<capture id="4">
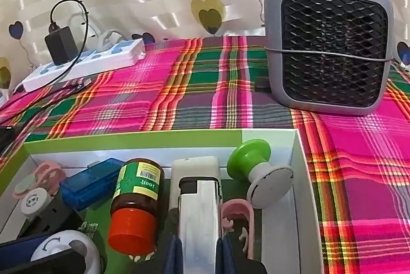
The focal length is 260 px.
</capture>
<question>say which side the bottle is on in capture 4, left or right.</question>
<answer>left</answer>
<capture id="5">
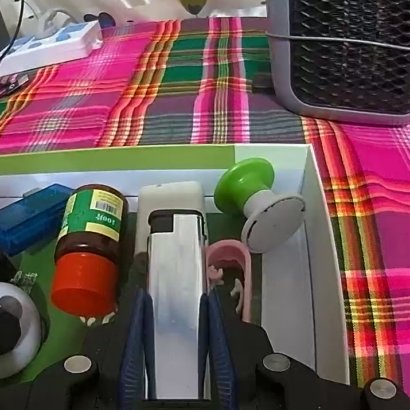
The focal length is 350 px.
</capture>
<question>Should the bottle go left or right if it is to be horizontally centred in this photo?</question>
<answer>right</answer>
